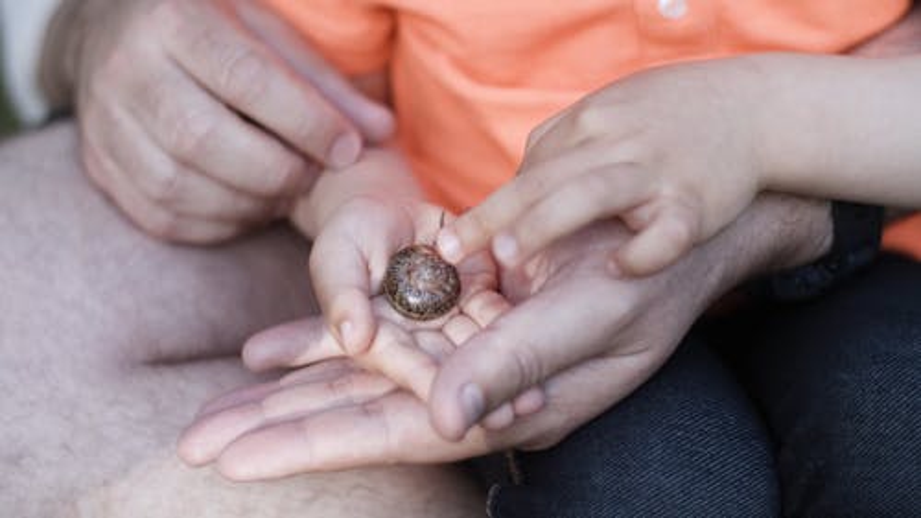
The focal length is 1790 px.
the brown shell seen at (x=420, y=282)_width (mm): 26
